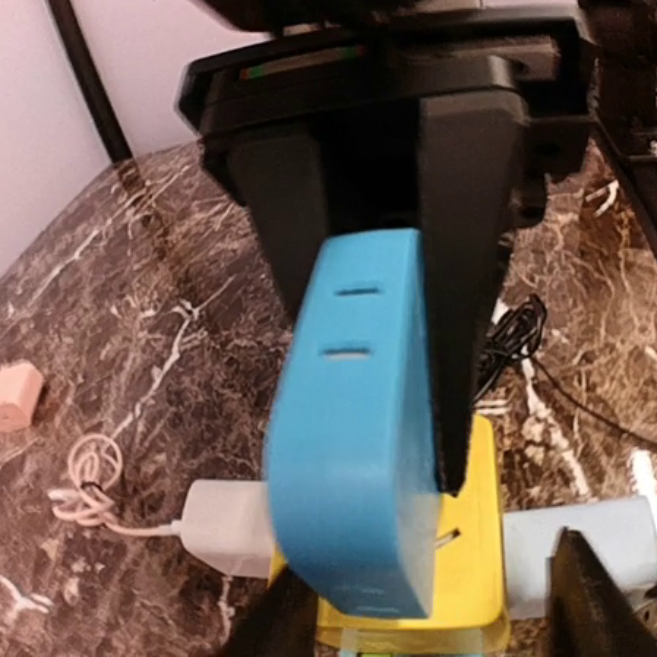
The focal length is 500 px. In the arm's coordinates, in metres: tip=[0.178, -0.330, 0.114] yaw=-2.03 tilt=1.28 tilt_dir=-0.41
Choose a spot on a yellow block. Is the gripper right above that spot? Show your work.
Yellow block: at (470, 621)
Going straight down, the gripper lands at: (409, 574)
Offset right in the image ≈ 0.010 m
Offset up in the image ≈ -0.007 m
Image right, in the arm's axes = (cos(yaw), sin(yaw)) = (cos(-2.03), sin(-2.03)) = (-0.443, -0.896)
Image up, in the arm's axes = (-sin(yaw), cos(yaw)) = (0.896, -0.443)
Move = offset right * image right + offset up * image up = 0.010 * (-0.443, -0.896) + (-0.007) * (0.896, -0.443) = (-0.011, -0.006) m
Goal = tip + move = (0.178, -0.330) + (-0.011, -0.006) = (0.167, -0.336) m
Length of the move = sqrt((-0.011)^2 + (-0.006)^2) = 0.013 m
Lined up (within 0.02 m)? 0.013 < 0.02, so yes
